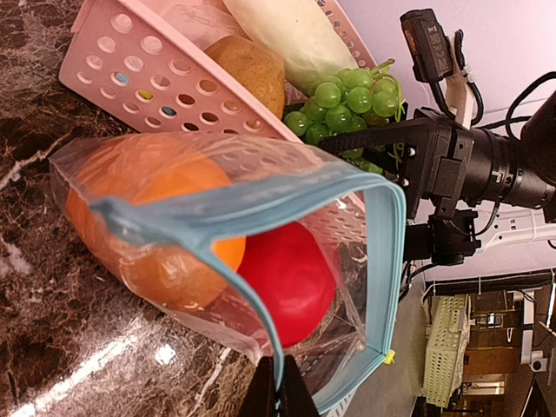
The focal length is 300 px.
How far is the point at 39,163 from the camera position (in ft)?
0.38

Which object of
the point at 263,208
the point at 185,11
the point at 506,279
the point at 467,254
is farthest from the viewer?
the point at 506,279

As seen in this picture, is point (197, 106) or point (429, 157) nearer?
point (197, 106)

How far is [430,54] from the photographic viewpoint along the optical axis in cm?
16.4

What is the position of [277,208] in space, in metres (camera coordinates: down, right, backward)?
(0.000, 0.002, -0.072)

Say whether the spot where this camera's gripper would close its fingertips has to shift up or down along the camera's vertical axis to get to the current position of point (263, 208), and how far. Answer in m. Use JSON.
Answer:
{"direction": "up", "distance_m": 0.054}

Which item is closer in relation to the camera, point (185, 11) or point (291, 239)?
point (291, 239)

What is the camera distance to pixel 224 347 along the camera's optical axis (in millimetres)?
188

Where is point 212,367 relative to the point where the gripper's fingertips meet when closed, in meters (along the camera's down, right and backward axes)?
(0.051, -0.041, -0.084)

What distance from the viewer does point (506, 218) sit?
0.36 m

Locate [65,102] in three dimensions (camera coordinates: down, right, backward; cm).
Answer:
(-5.7, -10.9, -12.6)

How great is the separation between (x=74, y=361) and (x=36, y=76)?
0.15m

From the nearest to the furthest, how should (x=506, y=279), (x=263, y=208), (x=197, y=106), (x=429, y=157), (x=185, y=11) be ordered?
(x=263, y=208) < (x=197, y=106) < (x=429, y=157) < (x=185, y=11) < (x=506, y=279)

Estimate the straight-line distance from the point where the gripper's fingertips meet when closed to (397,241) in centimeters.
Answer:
6.4

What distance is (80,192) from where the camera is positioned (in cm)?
9.1

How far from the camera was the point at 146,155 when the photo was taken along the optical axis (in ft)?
0.31

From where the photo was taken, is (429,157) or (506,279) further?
(506,279)

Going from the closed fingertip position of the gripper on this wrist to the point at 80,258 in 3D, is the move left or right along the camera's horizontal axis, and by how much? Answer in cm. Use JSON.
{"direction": "left", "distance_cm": 9.7}

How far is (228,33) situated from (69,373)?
265 millimetres

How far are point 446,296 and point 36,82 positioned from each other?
2.843 feet

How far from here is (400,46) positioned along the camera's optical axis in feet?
1.72

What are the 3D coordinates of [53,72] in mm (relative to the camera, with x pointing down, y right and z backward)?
(-74, -117, -120)

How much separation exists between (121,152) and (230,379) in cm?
16.8

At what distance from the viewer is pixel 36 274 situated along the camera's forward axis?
0.11 metres

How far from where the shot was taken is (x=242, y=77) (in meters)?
0.17

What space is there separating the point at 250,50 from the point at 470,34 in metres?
0.56

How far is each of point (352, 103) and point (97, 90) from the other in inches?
6.25
